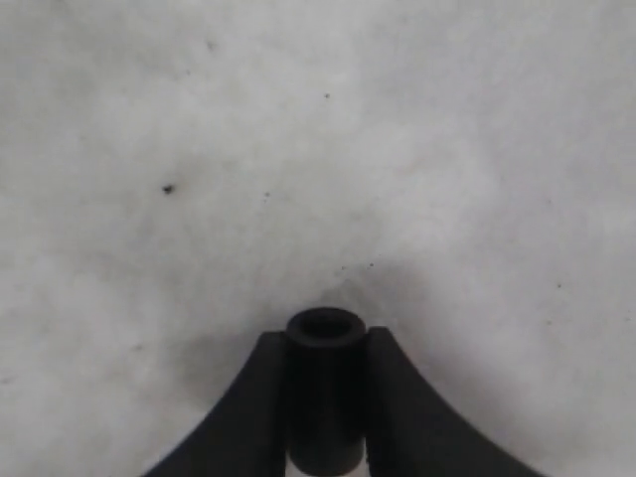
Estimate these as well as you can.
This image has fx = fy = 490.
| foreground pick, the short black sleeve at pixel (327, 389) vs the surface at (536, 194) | short black sleeve at pixel (327, 389) |
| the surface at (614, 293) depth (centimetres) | 13.5 |
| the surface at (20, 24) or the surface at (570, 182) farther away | surface at (570, 182) |
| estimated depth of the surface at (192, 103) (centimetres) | 10.7 |
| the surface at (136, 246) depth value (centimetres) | 11.6 |
